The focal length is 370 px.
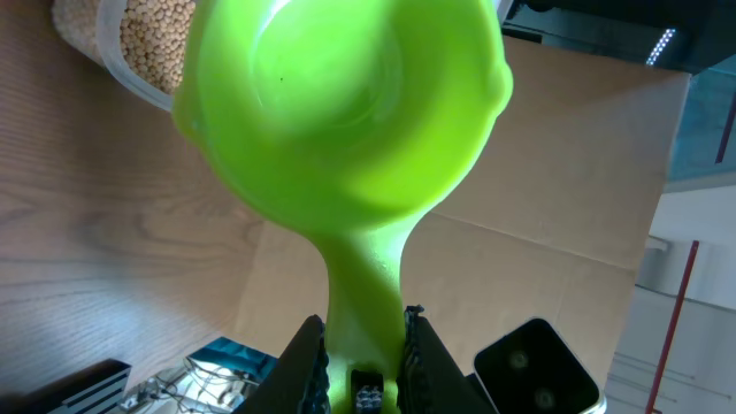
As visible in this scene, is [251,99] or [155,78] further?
[155,78]

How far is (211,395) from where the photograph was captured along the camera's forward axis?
2.186 meters

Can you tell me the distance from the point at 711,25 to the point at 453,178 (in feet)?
3.069

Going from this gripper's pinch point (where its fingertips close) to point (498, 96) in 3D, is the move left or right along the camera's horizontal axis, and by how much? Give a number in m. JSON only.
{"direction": "right", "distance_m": 0.023}

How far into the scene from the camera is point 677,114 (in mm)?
711

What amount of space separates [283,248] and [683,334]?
102.22 inches

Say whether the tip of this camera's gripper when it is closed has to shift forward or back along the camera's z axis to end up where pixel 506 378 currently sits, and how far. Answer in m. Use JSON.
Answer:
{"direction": "forward", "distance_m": 0.075}

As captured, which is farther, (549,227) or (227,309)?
(227,309)

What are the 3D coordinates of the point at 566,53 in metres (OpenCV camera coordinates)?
(0.396, -0.312, 0.750)

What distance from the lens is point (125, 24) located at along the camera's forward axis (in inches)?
11.82

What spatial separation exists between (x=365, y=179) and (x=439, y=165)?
1.3cm

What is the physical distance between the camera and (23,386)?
370 millimetres

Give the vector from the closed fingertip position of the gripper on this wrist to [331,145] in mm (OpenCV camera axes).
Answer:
(-6, -45, -26)

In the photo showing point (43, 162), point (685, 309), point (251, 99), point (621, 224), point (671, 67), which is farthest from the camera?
point (685, 309)

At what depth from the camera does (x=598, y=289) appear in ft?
2.355

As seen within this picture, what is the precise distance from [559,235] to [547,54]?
0.367 meters

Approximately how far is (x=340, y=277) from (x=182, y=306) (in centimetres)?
64.7

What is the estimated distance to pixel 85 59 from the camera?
1.077ft

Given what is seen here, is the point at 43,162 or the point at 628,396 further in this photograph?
the point at 628,396

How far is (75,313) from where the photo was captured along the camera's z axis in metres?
0.402

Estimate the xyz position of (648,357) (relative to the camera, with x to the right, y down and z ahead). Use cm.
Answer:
(170.4, 92.0, 227.3)

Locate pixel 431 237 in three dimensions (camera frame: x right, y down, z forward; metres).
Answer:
(0.125, 0.061, 0.769)

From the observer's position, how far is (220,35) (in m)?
0.059

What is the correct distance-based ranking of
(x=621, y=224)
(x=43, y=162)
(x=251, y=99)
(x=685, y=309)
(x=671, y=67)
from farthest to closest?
(x=685, y=309), (x=671, y=67), (x=621, y=224), (x=43, y=162), (x=251, y=99)

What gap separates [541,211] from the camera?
0.739m

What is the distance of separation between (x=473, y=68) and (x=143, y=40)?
356mm

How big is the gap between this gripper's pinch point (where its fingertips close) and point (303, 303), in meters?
0.767
